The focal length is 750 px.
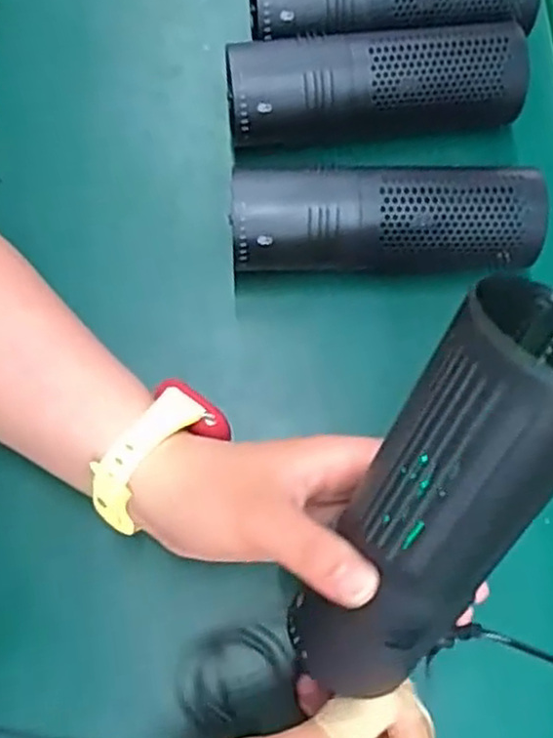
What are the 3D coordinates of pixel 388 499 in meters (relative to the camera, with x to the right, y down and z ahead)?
(0.036, 0.042, 0.242)

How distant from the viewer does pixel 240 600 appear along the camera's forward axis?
0.376m

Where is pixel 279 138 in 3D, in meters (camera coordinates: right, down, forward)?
(0.002, -0.129, 0.420)

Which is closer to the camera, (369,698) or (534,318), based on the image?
(534,318)

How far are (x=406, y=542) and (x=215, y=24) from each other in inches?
13.63

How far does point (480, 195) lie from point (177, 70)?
0.197 metres

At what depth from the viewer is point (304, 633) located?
29.0 cm

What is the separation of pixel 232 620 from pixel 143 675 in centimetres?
5.2

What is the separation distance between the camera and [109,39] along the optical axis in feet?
1.508

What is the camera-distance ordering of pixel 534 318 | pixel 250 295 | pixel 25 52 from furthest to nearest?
1. pixel 25 52
2. pixel 250 295
3. pixel 534 318

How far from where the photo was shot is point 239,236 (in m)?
0.381

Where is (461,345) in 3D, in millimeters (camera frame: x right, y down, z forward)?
(52, -7, 210)

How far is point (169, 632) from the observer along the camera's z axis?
0.378 meters

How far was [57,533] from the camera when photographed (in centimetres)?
37.7

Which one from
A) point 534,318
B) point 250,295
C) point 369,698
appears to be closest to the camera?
point 534,318

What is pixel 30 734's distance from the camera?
0.367 metres

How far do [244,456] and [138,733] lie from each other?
0.552 feet

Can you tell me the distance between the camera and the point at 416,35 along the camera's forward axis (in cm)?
40.2

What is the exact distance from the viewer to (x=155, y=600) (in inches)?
14.93

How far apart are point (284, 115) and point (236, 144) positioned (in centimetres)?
3.3

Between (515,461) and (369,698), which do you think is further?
(369,698)

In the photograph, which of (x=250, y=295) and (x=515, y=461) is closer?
(x=515, y=461)

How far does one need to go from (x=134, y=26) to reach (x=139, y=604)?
338mm
